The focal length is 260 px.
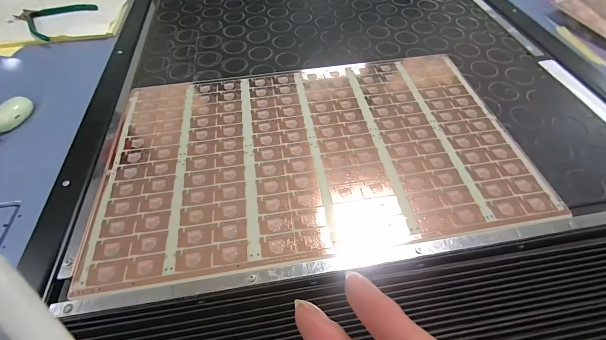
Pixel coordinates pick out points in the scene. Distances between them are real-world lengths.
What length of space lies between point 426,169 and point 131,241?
0.34 meters

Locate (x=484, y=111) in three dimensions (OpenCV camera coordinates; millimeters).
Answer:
(256, -83, 370)

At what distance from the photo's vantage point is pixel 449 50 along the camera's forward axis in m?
0.45

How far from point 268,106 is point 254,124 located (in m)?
0.04

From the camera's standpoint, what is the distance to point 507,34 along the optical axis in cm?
47.5

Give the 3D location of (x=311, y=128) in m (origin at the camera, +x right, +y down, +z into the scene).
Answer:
(0.012, -0.056, 0.358)

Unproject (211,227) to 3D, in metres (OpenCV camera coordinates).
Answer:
(-0.099, 0.062, 0.283)

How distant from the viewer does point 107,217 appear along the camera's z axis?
0.954 ft

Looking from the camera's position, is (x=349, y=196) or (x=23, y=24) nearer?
(x=349, y=196)

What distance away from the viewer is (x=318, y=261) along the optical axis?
0.26 metres

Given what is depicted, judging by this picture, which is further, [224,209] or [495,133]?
[495,133]

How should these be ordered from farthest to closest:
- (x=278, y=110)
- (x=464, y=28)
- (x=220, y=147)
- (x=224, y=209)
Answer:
(x=464, y=28)
(x=278, y=110)
(x=220, y=147)
(x=224, y=209)

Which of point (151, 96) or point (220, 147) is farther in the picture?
point (151, 96)

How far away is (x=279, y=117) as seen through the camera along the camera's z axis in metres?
0.37

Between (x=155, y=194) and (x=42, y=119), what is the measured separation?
28.8 centimetres

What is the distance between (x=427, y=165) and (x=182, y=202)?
0.30 metres

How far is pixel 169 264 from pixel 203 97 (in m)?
0.25

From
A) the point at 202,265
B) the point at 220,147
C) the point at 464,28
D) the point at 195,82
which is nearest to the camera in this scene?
the point at 202,265

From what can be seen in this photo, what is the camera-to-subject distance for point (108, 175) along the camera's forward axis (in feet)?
1.06

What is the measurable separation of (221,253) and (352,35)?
437 millimetres

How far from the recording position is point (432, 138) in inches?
13.57

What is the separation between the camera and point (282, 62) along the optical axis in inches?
17.43

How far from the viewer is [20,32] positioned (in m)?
0.50
